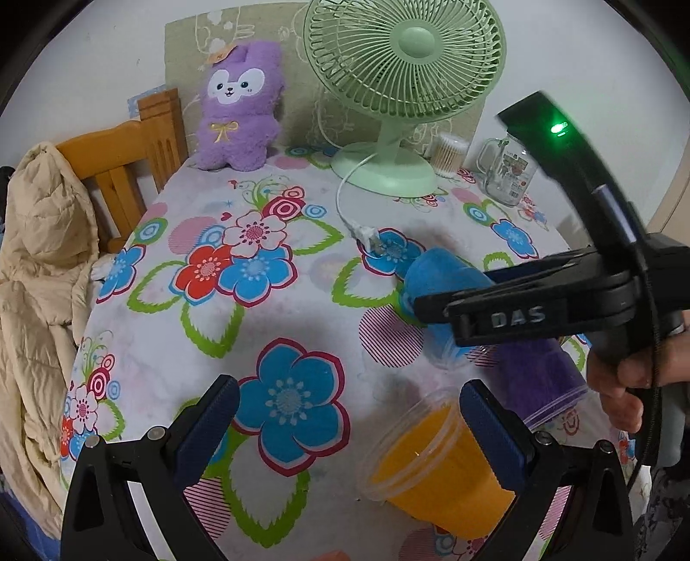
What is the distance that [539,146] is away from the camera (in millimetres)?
74

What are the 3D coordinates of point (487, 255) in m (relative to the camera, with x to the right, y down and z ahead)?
(0.175, -0.057, 0.296)

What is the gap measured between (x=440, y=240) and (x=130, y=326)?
0.341m

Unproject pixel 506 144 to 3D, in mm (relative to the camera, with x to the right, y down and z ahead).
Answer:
(270, -267, 332)

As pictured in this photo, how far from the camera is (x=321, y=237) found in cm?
27.1

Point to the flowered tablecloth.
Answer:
(302,311)

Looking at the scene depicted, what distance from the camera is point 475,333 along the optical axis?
106mm

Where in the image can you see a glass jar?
(509, 173)

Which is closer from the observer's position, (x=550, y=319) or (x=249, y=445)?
(x=550, y=319)

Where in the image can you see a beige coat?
(39,259)

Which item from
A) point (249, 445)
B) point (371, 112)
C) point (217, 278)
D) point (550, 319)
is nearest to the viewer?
point (550, 319)

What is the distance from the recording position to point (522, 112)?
7.2 centimetres

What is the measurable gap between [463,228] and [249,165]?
0.322 m

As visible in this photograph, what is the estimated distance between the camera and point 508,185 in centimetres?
37.0

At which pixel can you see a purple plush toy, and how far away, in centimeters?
(237,108), 27.3 centimeters

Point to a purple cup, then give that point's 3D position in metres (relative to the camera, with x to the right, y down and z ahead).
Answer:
(535,376), at (0.131, 0.052, 0.146)

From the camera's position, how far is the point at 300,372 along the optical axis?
0.601 feet

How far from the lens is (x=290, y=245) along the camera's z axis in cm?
25.9

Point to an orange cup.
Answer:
(436, 471)

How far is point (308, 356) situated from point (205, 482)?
0.121 metres

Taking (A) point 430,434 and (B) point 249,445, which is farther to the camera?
(B) point 249,445

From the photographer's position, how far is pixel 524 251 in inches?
12.63

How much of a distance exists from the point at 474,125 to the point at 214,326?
1.845ft
